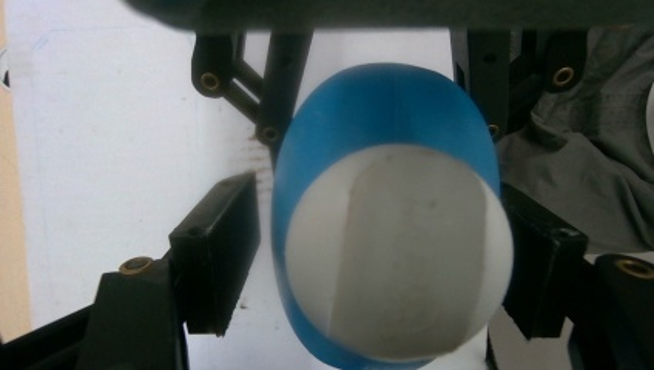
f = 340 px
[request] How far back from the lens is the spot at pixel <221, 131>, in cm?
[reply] The depth is 34.4 cm.
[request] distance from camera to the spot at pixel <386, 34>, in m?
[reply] I'd say 0.327 m.
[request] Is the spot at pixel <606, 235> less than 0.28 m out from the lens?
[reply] No.
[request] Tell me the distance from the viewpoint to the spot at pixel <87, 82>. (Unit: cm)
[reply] About 34.8 cm.
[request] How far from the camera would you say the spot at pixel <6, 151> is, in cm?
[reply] It's roughly 38.2 cm from the lens.
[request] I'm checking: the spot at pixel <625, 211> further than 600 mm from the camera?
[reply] No.
